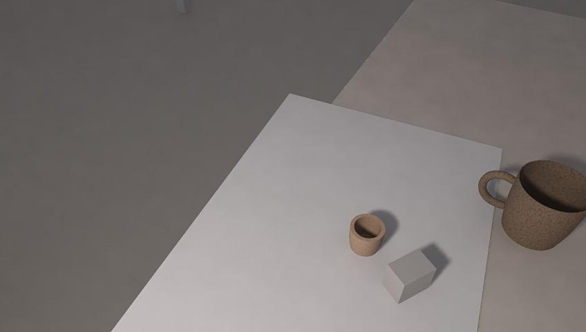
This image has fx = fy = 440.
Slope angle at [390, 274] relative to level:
89 degrees
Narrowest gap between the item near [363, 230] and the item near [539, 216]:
14.0 cm
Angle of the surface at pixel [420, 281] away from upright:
1 degree
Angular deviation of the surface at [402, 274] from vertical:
90 degrees
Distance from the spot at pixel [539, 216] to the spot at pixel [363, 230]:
19.7 cm
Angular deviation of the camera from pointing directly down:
45 degrees
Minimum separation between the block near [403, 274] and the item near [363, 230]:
3.3 cm
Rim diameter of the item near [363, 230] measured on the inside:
3.2 cm
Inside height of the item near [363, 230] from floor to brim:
3.1 cm
